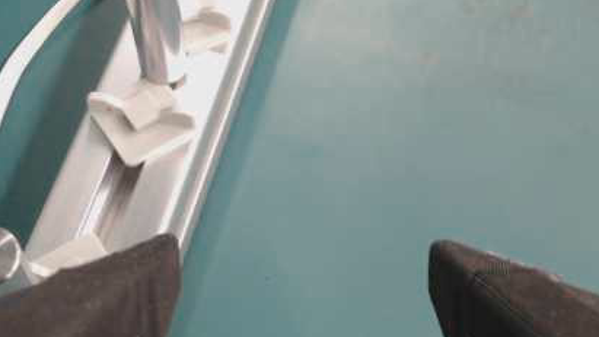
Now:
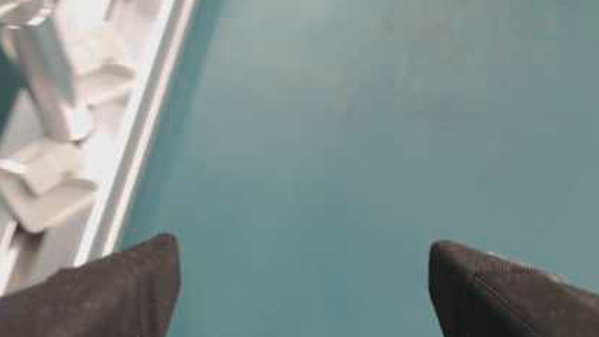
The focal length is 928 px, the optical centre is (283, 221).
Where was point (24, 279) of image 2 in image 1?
[116, 218]
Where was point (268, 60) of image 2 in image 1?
[350, 35]
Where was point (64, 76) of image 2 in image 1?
[170, 7]
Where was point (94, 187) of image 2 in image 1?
[191, 124]
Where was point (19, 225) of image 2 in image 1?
[117, 157]
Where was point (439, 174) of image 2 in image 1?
[520, 143]
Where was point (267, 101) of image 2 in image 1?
[349, 72]
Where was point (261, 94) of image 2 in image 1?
[343, 65]
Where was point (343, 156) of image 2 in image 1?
[424, 125]
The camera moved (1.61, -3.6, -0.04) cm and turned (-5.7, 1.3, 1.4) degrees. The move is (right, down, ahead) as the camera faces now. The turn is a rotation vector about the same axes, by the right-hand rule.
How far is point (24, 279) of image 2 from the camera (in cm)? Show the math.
In image 1: (116, 218)
Lens distortion: small
With the camera's turn undone = (116, 218) rotated by (5.7, -1.3, -1.4) degrees = (92, 130)
Parallax in y = 130 − 279 = -149 px
Pixels from centre = 130 − 221 = -91 px
Depth = (focal length × move down − pixels from centre × move ahead) / parallax = (928 × (-3.6) − (-91) × (-0.04)) / (-149) = (-3340.8 − 3.64) / (-149) = -3344.44 / (-149) = 22.4 cm
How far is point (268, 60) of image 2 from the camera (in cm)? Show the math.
In image 1: (350, 35)
Lens distortion: small
With the camera's turn undone = (350, 35) rotated by (5.7, -1.3, -1.4) degrees = (324, -64)
Parallax in y = -64 − 60 = -124 px
Pixels from centre = -64 − 221 = -285 px
Depth = (focal length × move down − pixels from centre × move ahead) / parallax = (928 × (-3.6) − (-285) × (-0.04)) / (-124) = (-3340.8 − 11.4) / (-124) = -3352.2 / (-124) = 27.0 cm
